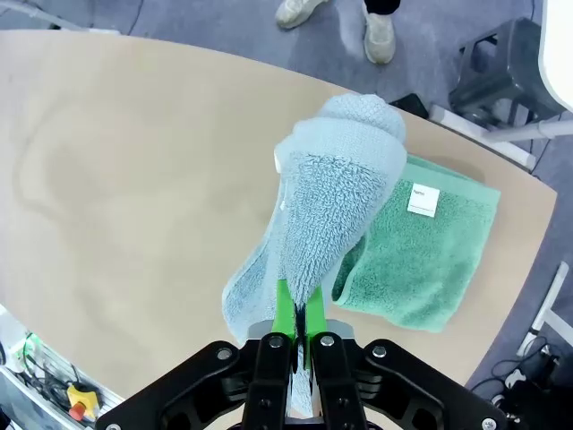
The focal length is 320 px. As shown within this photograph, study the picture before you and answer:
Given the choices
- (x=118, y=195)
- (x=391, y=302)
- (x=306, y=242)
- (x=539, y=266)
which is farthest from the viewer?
(x=539, y=266)

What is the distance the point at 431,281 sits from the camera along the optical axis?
13.63 inches

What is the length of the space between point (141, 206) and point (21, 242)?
324 mm

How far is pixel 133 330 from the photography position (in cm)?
45.5

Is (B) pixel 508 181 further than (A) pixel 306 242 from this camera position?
Yes

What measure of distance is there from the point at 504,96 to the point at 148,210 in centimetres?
101.7

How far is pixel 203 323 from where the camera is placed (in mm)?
430

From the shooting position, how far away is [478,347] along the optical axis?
37.7 cm

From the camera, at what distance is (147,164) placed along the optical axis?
1.320 feet

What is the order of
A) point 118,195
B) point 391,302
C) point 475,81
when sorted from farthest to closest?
point 475,81, point 118,195, point 391,302

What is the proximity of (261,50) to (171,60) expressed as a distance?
37.77 inches

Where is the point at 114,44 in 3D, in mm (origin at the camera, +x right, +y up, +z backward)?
(-258, 264, -381)

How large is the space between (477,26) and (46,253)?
1629 mm

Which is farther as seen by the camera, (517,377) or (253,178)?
(517,377)

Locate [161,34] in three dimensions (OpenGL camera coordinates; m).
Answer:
(-0.585, 0.869, -1.245)

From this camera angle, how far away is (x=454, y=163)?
0.347 m

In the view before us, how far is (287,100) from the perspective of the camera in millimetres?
364

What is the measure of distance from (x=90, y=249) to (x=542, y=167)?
5.223ft

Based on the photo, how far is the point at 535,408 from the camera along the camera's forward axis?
0.981 metres

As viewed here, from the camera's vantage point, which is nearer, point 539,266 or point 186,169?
point 186,169

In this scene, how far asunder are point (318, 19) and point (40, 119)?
111.5 cm

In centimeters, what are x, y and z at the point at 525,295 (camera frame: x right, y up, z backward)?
(110.1, -33.7, -119.9)

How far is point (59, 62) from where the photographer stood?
15.70 inches
